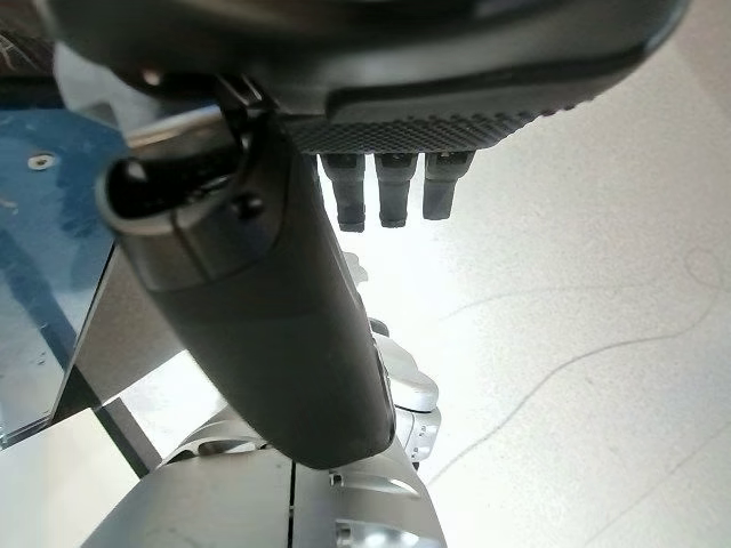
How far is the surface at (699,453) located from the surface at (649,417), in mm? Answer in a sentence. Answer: distance from the surface at (699,453) to the surface at (649,417) is roughly 107 mm
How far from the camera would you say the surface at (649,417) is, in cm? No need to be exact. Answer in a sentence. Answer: The camera sees the surface at (649,417) at a depth of 59 cm.
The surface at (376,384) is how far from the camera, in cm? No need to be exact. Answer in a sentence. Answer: The surface at (376,384) appears at a camera distance of 9 cm.
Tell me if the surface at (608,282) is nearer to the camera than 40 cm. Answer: no
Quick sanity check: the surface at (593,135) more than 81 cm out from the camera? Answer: no
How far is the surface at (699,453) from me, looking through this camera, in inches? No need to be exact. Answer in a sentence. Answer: The depth of the surface at (699,453) is 23 in.
